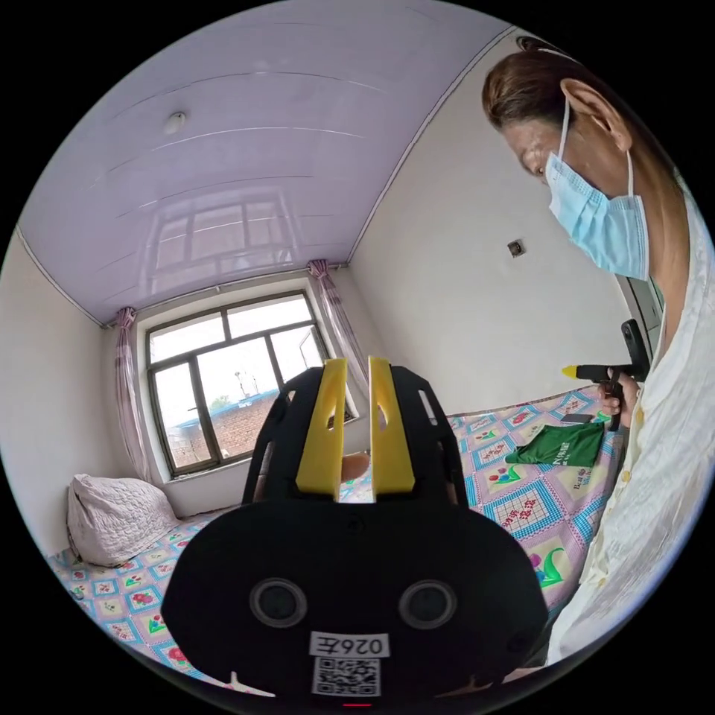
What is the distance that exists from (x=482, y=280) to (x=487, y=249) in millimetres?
245

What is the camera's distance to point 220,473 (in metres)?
1.434

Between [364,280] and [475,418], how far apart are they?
2.326 metres

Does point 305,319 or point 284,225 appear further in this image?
point 305,319

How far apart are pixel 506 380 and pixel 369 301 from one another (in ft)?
6.891

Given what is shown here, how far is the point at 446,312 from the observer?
1.822m

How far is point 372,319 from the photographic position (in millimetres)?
3007

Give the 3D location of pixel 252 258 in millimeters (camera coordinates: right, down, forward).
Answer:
(-1265, -1232, 2094)

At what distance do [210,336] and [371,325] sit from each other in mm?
2172

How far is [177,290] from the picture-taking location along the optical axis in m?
1.821

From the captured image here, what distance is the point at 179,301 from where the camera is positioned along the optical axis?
6.374ft

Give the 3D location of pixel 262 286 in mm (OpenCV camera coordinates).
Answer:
(-1308, -1023, 2512)

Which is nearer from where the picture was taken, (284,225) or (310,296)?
(284,225)

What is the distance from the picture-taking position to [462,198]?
126.1 centimetres

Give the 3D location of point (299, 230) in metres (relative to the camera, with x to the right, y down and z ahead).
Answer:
(-0.696, -1.494, 2.034)

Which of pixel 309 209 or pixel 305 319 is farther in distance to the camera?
pixel 305 319

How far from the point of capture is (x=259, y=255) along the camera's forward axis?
2.114 meters

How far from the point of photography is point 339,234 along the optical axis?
239.6cm

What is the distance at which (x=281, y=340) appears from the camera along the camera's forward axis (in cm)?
259.8

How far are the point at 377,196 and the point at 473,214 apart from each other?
1227 mm

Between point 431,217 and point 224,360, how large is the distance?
2670 millimetres
